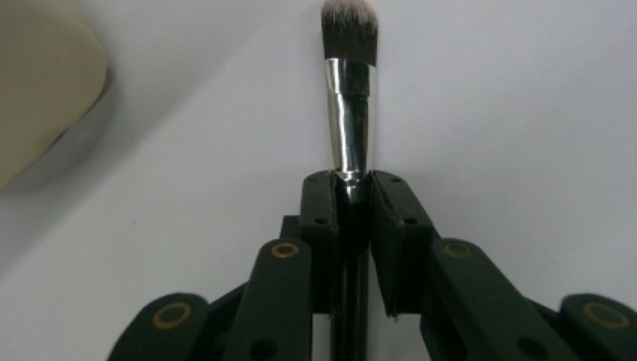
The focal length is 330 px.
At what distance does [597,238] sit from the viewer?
104 millimetres

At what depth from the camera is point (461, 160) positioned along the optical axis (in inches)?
4.29

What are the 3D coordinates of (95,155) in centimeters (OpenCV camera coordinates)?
(-8.4, -0.9, 12.1)

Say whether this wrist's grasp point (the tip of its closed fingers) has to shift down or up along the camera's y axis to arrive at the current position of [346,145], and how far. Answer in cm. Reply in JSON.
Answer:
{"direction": "up", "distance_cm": 1.8}

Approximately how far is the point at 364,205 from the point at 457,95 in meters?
0.052

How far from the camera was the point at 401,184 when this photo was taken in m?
0.088

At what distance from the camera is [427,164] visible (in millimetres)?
110

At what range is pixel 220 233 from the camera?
0.379 ft

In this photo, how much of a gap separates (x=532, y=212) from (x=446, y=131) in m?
0.038

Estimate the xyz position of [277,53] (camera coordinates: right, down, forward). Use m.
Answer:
(-0.015, -0.045, 0.116)

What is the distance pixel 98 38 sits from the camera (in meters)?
0.123

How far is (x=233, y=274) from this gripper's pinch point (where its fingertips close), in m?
0.047

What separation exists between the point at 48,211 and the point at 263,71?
9.7cm

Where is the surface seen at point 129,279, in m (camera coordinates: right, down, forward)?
(-0.069, 0.036, 0.118)

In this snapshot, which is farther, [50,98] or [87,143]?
[87,143]

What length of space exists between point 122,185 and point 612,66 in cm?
17.3

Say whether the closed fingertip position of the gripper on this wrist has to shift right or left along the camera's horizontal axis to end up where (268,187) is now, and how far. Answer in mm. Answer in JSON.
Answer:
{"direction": "left", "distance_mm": 27}

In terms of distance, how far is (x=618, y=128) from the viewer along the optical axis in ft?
0.343

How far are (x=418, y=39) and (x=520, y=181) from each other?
0.192 ft

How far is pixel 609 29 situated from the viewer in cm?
10.6

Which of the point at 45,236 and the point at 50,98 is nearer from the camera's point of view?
the point at 50,98

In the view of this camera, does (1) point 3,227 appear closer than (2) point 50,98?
No

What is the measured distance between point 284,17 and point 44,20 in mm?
71

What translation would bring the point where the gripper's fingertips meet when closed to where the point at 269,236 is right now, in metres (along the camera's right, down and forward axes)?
(-0.027, 0.012, 0.001)

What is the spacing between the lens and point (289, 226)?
0.084 meters
